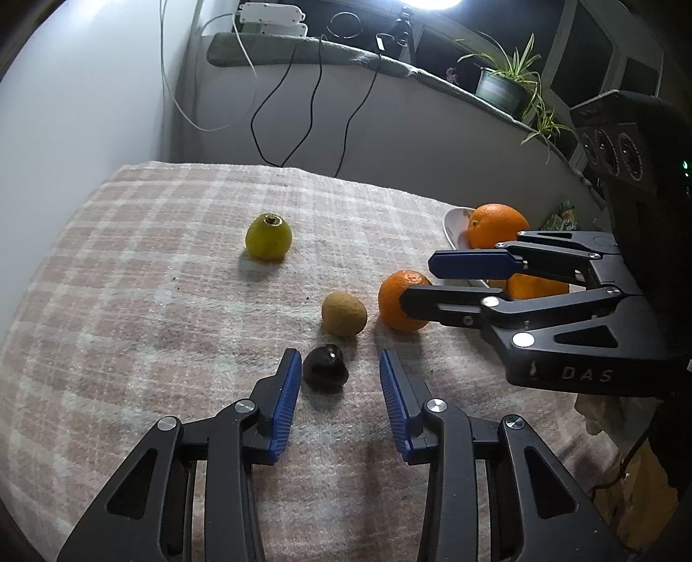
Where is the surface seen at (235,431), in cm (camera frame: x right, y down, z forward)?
(-3.1, 4.2, 6.5)

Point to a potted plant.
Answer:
[504, 84]

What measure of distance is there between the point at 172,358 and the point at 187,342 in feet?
0.043

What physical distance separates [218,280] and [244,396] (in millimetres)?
82

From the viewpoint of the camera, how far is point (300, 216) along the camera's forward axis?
23.6 centimetres

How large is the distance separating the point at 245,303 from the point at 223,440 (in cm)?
10.8

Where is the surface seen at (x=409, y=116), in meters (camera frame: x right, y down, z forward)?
(0.153, -0.383, 0.495)

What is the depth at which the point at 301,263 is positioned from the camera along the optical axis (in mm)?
197

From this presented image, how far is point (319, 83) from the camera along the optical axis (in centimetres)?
41.0

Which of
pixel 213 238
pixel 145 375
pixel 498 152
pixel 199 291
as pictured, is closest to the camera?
pixel 145 375

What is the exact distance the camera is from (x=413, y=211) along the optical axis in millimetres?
308

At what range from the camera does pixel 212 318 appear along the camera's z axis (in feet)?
0.478

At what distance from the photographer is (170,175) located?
235 millimetres

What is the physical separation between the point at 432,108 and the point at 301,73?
30.0 cm

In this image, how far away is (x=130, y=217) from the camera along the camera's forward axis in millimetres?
179

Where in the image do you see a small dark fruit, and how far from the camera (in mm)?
(325,369), 129 mm

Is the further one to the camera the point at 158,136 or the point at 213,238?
the point at 158,136

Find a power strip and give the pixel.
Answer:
(270,13)

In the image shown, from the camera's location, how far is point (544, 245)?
124mm

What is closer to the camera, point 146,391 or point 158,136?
point 146,391

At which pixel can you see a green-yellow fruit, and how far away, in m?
[268, 237], 0.177 m

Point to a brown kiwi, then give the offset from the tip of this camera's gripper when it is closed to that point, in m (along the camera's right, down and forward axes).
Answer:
[344, 313], offset (0.002, -0.020, 0.019)
